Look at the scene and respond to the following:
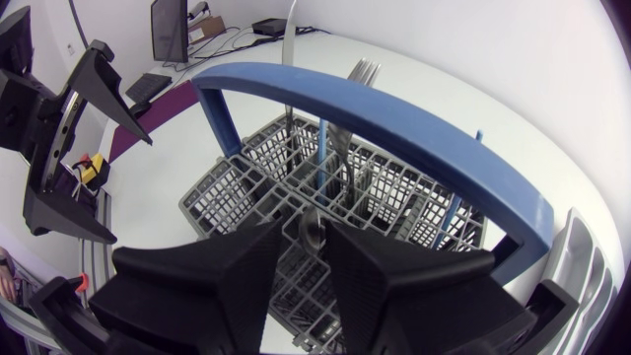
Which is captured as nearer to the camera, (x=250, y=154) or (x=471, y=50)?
(x=250, y=154)

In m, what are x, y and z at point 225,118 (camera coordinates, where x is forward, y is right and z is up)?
(0.170, -0.066, 0.038)

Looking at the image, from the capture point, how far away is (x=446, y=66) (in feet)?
1.619

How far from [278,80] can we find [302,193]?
9.9 centimetres

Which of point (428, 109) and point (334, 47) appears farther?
point (334, 47)

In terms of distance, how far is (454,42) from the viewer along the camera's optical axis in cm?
42.6

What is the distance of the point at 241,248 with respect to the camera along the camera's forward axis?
0.197 feet

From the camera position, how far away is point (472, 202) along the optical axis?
1.88 inches

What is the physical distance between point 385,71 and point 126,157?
2.376 feet

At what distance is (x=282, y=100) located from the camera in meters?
0.080

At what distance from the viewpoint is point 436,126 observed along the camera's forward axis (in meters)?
0.055

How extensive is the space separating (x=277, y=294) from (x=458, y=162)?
4.69 inches

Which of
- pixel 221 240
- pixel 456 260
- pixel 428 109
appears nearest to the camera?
pixel 456 260

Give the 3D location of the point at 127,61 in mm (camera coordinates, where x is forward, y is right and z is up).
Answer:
(1604, -1885, 1104)

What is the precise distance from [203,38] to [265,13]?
1016 millimetres

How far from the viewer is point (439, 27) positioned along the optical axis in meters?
0.432

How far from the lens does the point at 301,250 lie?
13.5 centimetres

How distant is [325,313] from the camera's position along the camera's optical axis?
0.346 feet

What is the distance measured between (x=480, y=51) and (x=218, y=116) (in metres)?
0.596

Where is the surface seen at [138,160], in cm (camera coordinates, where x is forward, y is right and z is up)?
(43.8, -41.2, 1.5)

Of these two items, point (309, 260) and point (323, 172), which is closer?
point (309, 260)

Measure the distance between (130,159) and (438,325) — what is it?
0.642 meters

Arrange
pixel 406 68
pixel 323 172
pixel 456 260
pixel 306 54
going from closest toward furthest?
pixel 456 260 < pixel 323 172 < pixel 406 68 < pixel 306 54
